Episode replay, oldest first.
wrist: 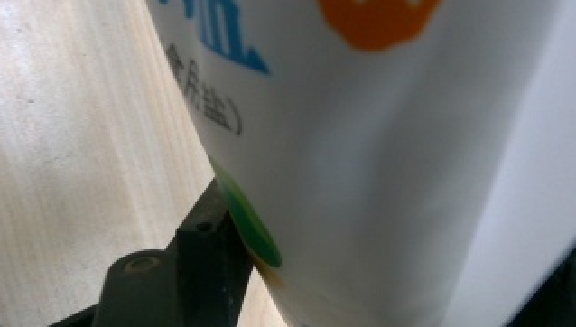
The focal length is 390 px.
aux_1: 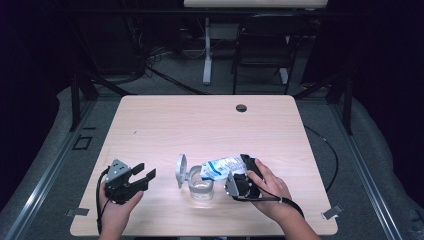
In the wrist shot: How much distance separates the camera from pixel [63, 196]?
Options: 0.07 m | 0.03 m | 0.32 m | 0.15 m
0.15 m
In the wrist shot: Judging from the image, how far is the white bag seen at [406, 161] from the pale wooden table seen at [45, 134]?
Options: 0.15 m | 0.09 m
0.15 m
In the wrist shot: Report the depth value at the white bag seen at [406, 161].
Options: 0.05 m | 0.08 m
0.05 m
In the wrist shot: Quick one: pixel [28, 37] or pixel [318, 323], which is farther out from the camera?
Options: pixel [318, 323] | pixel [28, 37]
pixel [28, 37]
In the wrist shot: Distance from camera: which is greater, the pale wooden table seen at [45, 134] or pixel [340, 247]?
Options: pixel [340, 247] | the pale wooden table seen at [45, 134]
the pale wooden table seen at [45, 134]
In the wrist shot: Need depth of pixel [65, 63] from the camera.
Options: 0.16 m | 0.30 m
0.16 m
